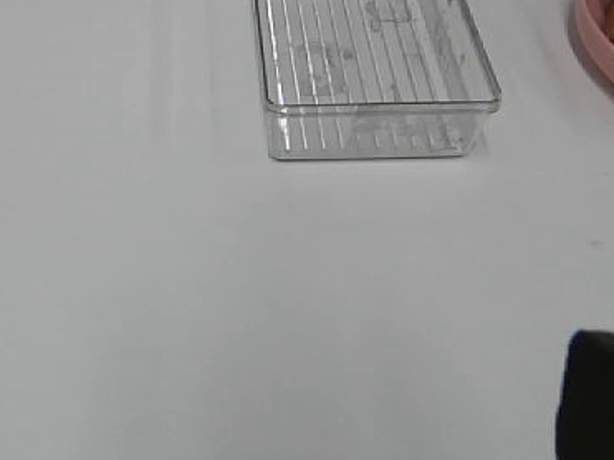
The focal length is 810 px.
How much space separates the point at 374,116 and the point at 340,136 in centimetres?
2.5

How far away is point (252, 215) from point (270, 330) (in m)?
0.073

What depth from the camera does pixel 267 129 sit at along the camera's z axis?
0.496 meters

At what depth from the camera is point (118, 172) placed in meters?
0.465

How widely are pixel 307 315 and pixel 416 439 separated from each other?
0.079 metres

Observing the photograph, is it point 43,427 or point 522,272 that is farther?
point 522,272

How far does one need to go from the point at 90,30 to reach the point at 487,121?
10.56 inches

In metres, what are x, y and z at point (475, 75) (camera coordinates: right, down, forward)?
(0.099, -0.092, 0.489)

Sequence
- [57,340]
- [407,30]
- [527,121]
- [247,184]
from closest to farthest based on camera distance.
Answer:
[57,340]
[247,184]
[527,121]
[407,30]

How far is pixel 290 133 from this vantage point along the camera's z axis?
0.475 m

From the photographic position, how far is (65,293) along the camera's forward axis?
413 millimetres

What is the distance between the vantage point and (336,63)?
0.540m

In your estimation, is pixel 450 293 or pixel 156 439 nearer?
pixel 156 439

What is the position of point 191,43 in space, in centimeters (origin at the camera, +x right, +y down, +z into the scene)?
(-7.8, -12.5, 53.9)

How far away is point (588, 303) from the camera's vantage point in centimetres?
44.5

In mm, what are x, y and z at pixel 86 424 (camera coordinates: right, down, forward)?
(-101, 89, 374)

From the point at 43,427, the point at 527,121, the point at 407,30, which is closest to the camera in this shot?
the point at 43,427

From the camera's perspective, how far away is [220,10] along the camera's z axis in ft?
1.850

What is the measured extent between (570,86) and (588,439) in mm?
465

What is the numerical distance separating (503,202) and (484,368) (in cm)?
11.0

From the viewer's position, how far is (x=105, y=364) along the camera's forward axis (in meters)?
0.392

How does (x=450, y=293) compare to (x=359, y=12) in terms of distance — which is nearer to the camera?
(x=450, y=293)

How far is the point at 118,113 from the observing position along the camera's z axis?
19.45 inches
